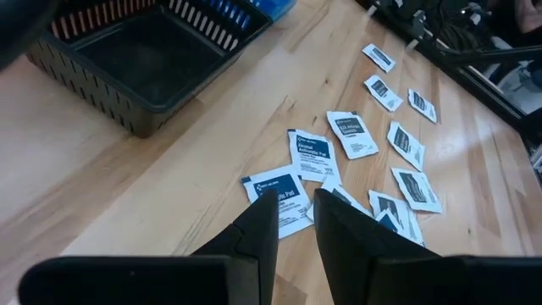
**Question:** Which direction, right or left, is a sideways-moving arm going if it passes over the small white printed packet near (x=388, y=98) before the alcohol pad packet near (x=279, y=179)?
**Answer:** Left

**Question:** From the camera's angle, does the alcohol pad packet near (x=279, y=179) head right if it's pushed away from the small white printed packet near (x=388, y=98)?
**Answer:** No

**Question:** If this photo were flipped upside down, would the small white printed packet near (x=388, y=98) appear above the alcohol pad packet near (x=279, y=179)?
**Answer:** No

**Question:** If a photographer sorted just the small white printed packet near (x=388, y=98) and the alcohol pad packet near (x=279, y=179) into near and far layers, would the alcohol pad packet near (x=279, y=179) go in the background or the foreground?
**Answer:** The foreground

